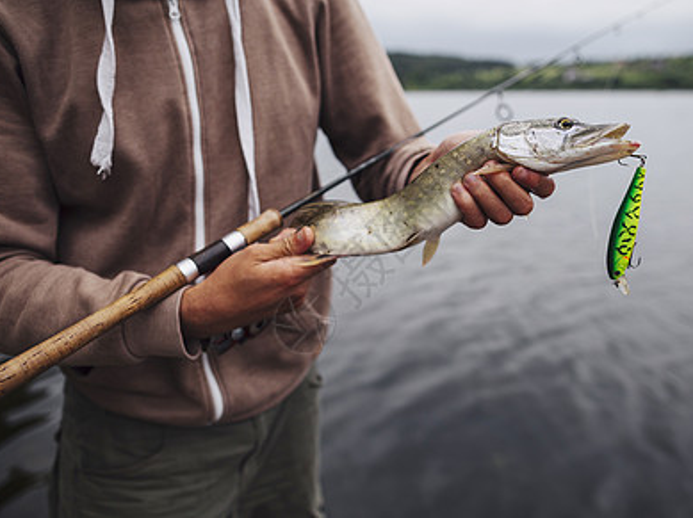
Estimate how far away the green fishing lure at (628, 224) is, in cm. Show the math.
Endpoints: (633, 154), (623, 294)
Actual size: about 12.5 cm
Size in pixels = sqrt((633 - 623)^2 + (294 - 154)^2) = 140 px
Focal length: about 590 px
Distance = focal length * actual size / size in pixels = 590 * 12.5 / 140 = 52.7 cm
